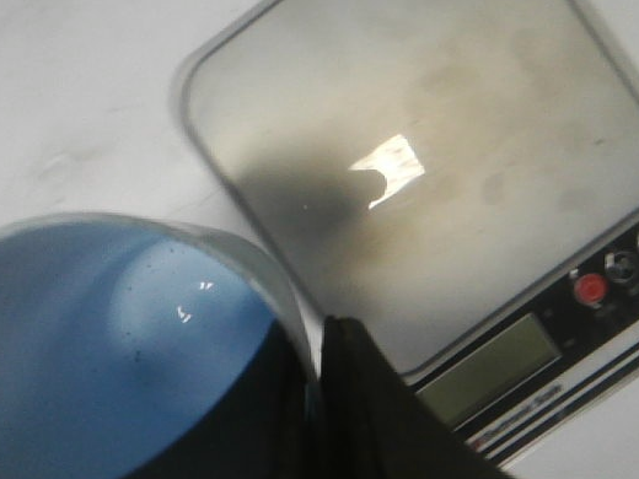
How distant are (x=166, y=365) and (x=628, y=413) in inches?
7.32

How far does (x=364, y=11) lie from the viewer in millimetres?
208

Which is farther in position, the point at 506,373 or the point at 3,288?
the point at 506,373

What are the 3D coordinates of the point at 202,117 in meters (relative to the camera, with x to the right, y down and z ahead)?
(-0.041, -0.043, 0.212)

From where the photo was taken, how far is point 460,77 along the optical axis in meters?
0.209

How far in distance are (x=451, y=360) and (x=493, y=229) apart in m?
0.054

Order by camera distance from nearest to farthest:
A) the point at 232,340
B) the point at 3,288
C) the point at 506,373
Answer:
1. the point at 3,288
2. the point at 232,340
3. the point at 506,373

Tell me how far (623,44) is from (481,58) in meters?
0.075

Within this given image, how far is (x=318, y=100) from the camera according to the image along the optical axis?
0.210 meters

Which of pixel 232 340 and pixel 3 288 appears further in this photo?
pixel 232 340

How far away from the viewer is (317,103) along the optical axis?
210 millimetres

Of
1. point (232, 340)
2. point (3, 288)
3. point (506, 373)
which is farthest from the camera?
point (506, 373)

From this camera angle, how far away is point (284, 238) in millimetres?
214

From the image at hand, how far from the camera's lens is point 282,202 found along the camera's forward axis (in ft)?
0.697

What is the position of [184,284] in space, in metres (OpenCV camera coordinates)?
(-0.043, 0.014, 0.194)

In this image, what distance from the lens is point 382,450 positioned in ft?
0.235

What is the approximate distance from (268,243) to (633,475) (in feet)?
0.583

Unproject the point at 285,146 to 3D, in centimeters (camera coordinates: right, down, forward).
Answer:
(-1.2, -3.3, 21.1)

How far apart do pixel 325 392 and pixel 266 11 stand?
0.493ft

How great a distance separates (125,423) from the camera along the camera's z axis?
0.538ft

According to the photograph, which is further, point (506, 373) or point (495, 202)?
point (506, 373)

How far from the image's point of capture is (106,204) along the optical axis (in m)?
0.252

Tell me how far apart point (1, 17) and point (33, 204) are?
0.078 meters
